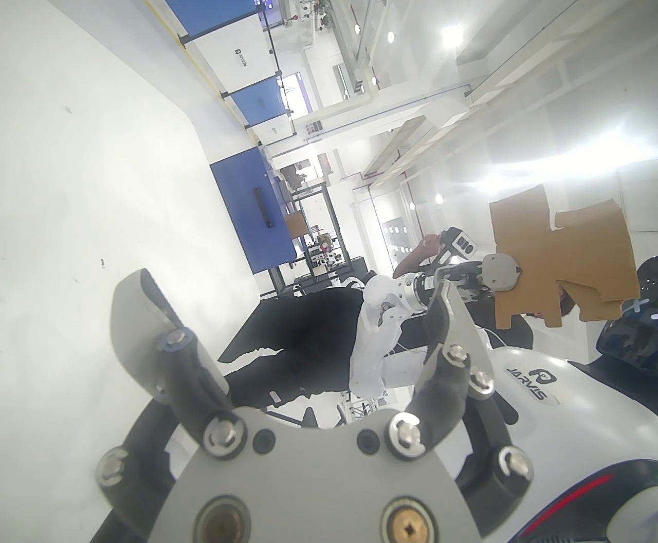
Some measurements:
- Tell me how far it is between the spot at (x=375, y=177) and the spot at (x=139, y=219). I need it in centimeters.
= 797.1
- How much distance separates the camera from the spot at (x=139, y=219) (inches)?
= 14.3
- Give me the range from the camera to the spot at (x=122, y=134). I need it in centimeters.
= 37.9
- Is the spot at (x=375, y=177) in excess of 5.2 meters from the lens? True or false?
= true
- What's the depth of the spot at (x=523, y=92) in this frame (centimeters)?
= 383.7
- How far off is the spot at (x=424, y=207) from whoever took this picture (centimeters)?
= 708.4
